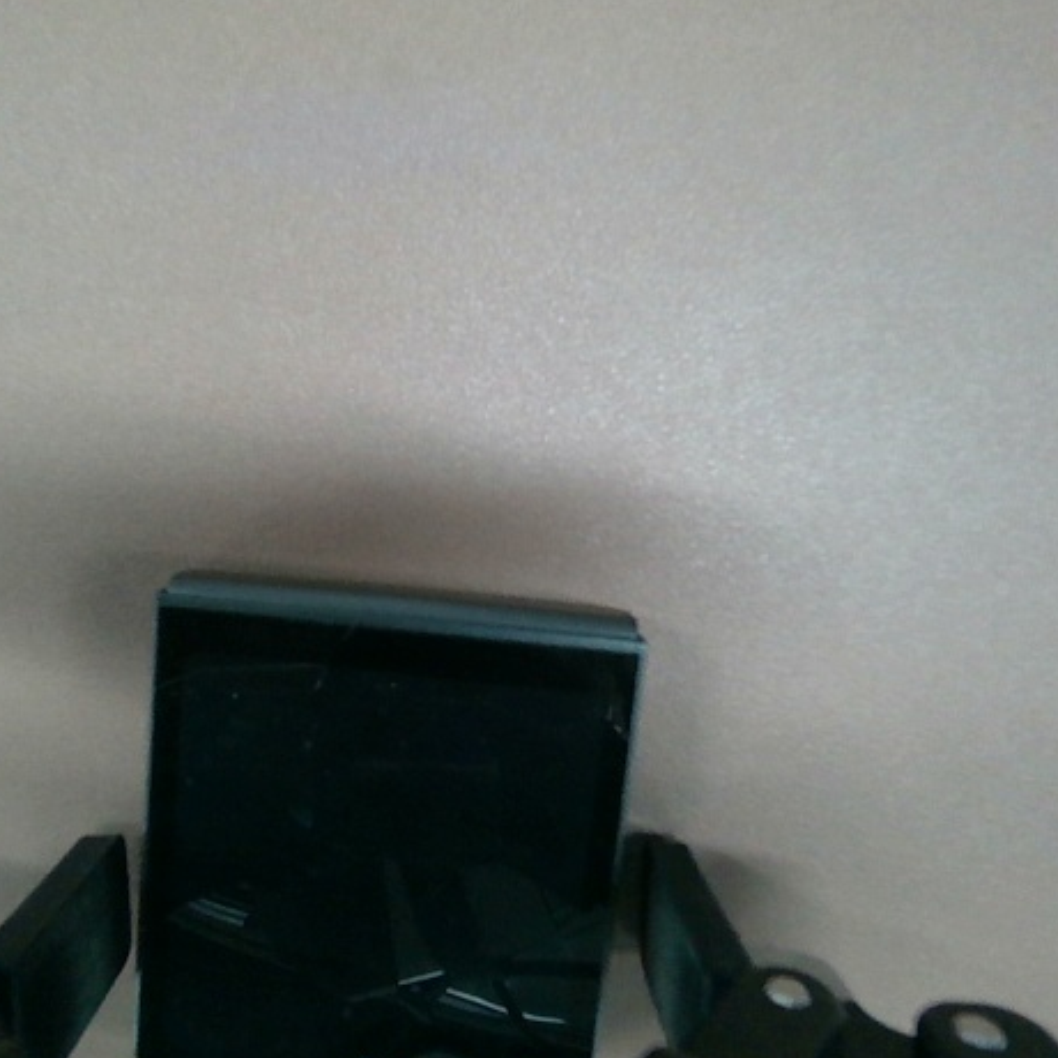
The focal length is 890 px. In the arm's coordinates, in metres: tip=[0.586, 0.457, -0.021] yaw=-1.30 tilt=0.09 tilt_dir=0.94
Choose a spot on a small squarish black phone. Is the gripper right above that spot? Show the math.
Small squarish black phone: at (392, 741)
Spot straight below the gripper: (393, 861)
Gap right in the picture: about 0.003 m
Gap up in the picture: about 0.031 m
Picture right, in the arm's axes = (cos(yaw), sin(yaw)) = (cos(-1.30), sin(-1.30)) = (0.267, -0.964)
Picture up, in the arm's axes = (-sin(yaw), cos(yaw)) = (0.964, 0.267)
Move = gap right * picture right + gap up * picture up = 0.003 * (0.267, -0.964) + 0.031 * (0.964, 0.267) = (0.031, 0.005) m
Target = tip + move = (0.586, 0.457) + (0.031, 0.005) = (0.617, 0.462) m
Length of the move = sqrt(0.031^2 + 0.005^2) = 0.031 m
Lined up (within 0.02 m)? 0.031 >= 0.02, so no
